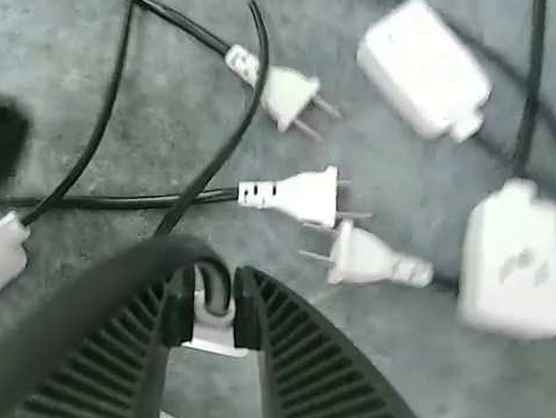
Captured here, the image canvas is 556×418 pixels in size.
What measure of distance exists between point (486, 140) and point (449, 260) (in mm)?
53

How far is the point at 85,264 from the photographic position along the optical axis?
0.695ft

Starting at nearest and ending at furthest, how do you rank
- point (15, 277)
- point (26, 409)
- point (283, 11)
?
1. point (26, 409)
2. point (15, 277)
3. point (283, 11)

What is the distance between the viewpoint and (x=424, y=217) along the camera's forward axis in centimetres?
22.0

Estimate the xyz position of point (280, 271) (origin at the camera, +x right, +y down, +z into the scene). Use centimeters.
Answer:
(0.1, 2.5, 21.4)

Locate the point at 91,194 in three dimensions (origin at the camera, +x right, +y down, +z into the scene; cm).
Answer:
(-7.8, -0.6, 21.7)

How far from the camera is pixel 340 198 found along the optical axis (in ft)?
0.723

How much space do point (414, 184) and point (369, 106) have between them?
0.038 meters

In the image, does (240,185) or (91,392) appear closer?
(91,392)

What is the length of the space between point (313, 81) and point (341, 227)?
6.0 centimetres

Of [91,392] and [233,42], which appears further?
[233,42]

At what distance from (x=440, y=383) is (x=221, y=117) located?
0.450 feet

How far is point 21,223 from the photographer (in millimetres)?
211

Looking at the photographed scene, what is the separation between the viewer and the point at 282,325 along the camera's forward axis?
0.355 feet

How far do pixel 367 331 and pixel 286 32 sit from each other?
13.1 centimetres

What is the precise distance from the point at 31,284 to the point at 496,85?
0.211 metres

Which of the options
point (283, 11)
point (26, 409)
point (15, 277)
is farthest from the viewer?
point (283, 11)

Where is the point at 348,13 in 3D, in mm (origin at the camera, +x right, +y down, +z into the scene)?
(31, -86, 234)

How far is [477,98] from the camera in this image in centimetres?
21.0

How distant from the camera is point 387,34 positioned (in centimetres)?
21.2

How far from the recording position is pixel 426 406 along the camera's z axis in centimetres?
20.8

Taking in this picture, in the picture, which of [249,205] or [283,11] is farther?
[283,11]

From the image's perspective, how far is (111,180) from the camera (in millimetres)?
218
